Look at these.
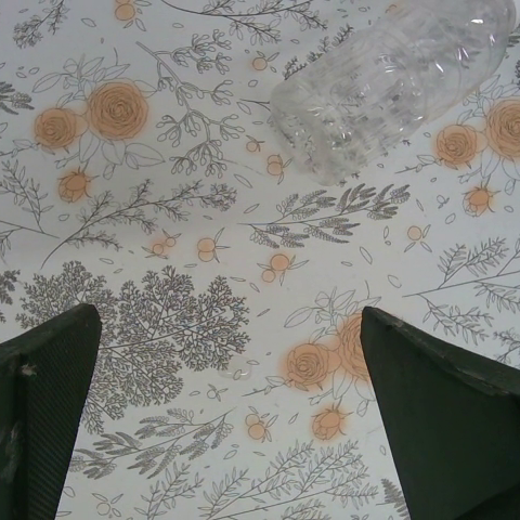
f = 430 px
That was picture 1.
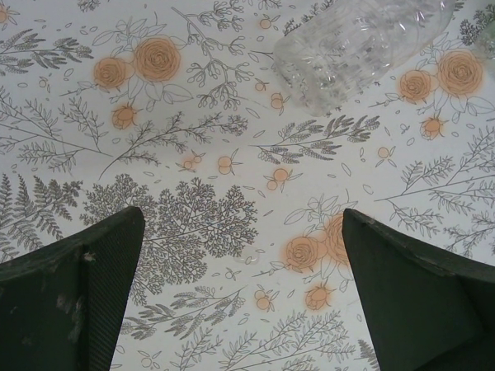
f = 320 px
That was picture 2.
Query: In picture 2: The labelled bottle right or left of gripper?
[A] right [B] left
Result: [A] right
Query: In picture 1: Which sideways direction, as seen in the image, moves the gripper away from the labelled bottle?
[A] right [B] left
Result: [B] left
